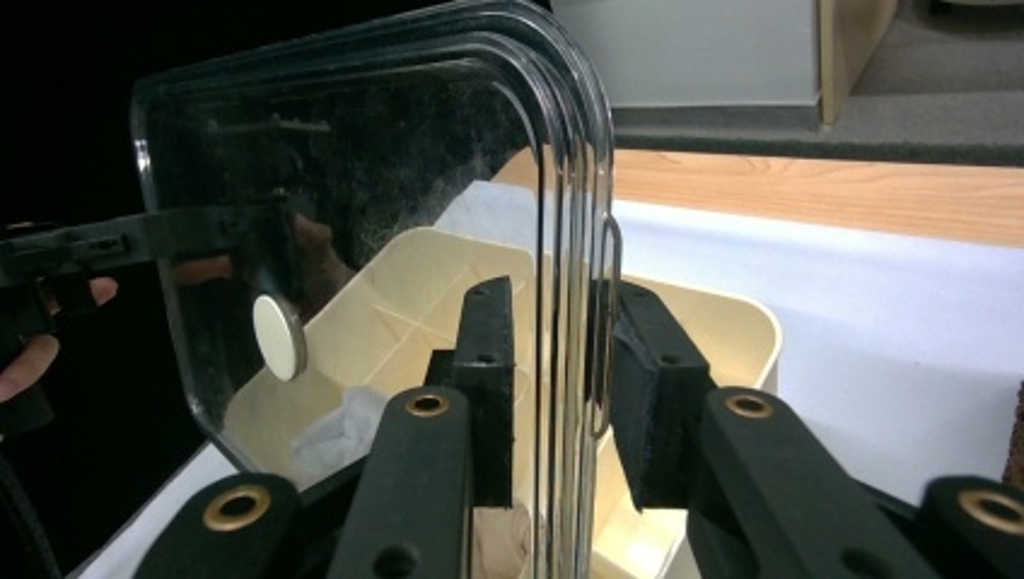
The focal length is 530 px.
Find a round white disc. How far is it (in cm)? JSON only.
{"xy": [276, 338], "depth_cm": 25.4}
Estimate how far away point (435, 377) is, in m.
0.086
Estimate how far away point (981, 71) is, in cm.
125.7
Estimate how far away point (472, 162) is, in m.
0.147
